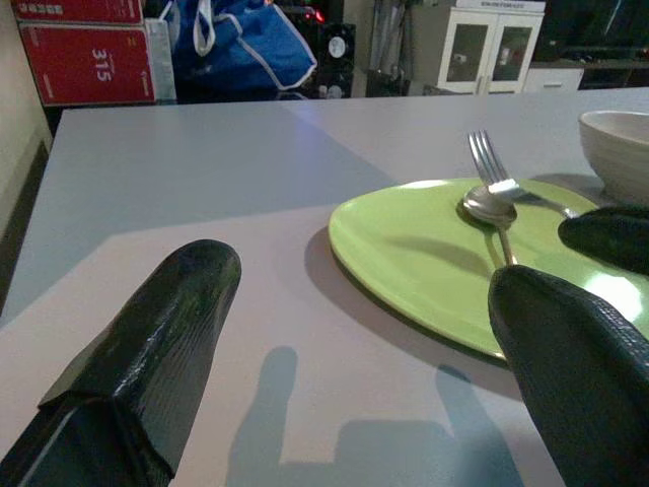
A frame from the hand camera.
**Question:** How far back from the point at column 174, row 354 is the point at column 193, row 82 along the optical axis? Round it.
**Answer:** 68 cm, approximately.

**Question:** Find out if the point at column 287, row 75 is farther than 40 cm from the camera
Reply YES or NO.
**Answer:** YES

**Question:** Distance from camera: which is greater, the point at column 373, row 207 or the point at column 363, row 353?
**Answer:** The point at column 373, row 207 is farther.

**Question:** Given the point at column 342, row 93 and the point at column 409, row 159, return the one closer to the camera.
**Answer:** Closer: the point at column 409, row 159

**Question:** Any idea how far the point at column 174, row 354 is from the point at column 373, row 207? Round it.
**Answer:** ~26 cm

